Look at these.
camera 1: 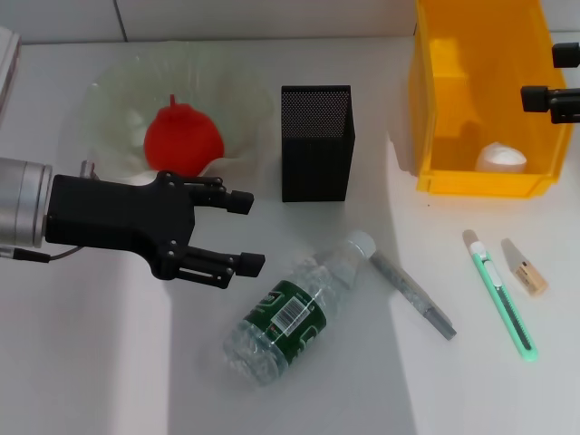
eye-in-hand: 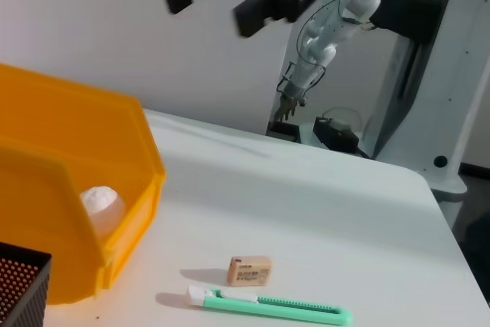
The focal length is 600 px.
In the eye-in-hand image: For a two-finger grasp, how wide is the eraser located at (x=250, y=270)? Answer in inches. 1.0
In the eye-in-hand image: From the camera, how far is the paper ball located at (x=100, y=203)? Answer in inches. 18.4
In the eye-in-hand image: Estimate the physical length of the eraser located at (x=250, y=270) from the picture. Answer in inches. 1.4
